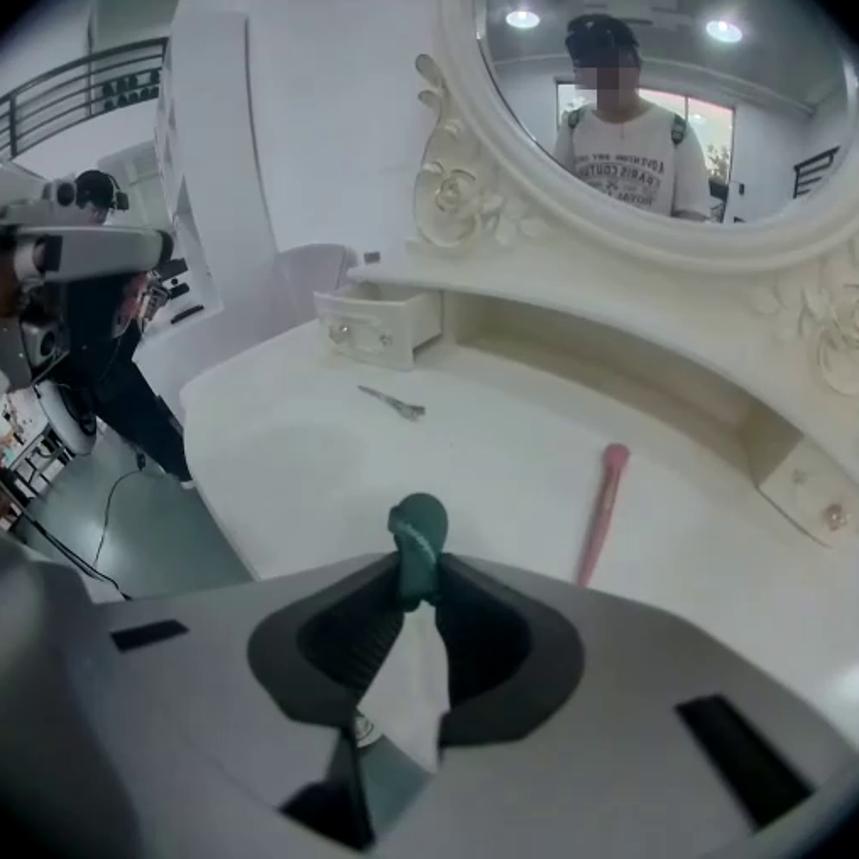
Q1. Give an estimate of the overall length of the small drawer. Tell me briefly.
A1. Around 15.1 cm long.

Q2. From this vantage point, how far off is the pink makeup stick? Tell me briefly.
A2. Approximately 14.9 cm.

